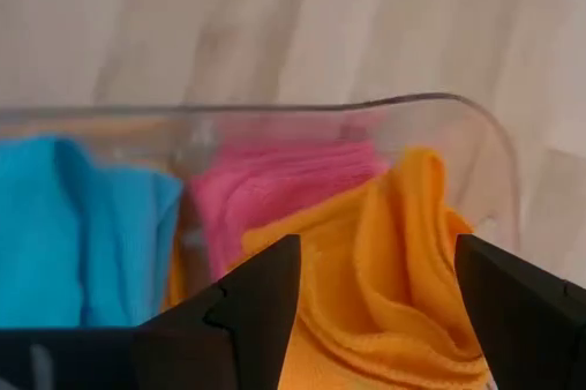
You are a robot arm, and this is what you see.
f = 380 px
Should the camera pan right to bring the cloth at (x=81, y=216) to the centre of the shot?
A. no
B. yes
A. no
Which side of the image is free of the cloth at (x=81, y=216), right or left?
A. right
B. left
A. right
